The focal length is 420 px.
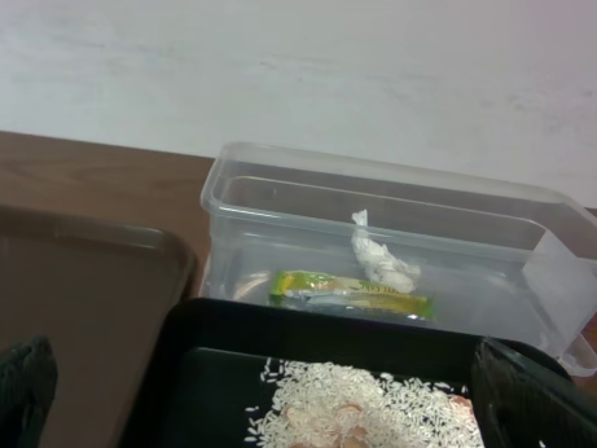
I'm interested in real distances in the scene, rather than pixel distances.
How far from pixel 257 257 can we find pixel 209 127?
1.052 feet

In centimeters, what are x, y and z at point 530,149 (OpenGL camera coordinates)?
(32.3, 10.5, -62.1)

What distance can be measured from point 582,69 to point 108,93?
2.054 feet

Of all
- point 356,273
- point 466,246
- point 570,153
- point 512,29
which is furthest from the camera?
point 570,153

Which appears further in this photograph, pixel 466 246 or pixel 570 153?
pixel 570 153

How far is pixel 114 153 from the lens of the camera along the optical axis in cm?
57.1

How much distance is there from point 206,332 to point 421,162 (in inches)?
17.29

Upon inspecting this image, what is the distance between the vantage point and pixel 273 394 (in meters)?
0.28

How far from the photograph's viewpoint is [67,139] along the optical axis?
0.59 meters

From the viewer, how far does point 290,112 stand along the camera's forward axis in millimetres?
583

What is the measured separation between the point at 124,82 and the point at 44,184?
18.1cm

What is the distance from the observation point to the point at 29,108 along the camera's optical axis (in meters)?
0.57

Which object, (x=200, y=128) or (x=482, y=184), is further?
(x=200, y=128)

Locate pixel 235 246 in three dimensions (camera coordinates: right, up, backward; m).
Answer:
(-0.049, -0.017, -0.318)

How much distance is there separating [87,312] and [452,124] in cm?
51.4

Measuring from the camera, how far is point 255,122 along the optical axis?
589 mm

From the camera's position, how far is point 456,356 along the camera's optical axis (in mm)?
315

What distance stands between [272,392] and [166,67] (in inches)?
17.61

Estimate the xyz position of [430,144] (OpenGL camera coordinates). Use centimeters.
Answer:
(18.4, 11.2, -61.2)

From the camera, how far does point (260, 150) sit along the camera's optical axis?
38.6 cm

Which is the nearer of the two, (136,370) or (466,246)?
(136,370)

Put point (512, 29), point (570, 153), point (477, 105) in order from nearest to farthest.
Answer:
point (512, 29) → point (477, 105) → point (570, 153)

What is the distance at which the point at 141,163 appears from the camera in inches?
21.91
